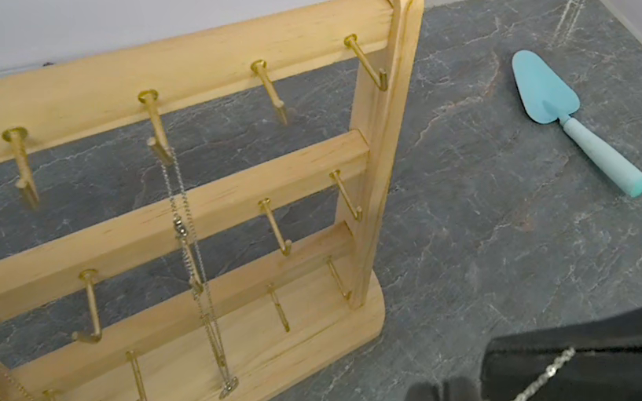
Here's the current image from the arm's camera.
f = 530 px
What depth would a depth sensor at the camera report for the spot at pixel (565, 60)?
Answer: 603 millimeters.
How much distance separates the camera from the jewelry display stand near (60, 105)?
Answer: 191 millimeters.
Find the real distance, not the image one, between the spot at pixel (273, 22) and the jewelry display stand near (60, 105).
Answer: 78 millimeters.
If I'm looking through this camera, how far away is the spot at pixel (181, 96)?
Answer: 210 millimeters.
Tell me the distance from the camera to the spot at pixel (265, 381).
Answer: 406 millimeters.
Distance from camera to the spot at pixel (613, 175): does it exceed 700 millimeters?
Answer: No.
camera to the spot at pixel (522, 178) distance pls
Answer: 509 millimeters.
